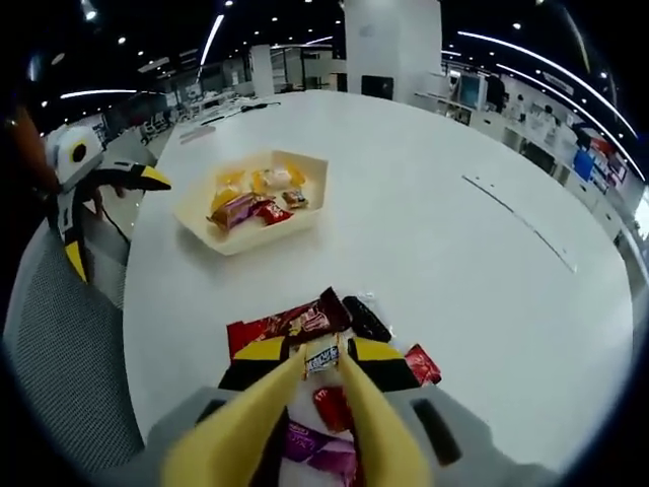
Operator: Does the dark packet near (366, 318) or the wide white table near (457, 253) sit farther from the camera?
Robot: The wide white table
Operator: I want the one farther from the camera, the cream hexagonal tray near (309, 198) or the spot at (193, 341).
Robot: The cream hexagonal tray near (309, 198)
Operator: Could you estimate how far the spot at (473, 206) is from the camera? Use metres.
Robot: Approx. 0.268m
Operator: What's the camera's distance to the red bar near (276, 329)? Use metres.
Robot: Approx. 0.150m
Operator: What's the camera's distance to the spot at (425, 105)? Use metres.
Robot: Approx. 2.251m
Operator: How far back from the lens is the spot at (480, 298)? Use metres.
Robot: Approx. 0.165m
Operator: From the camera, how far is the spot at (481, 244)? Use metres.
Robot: Approx. 0.214m
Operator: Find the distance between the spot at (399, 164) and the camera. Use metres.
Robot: Approx. 0.354m
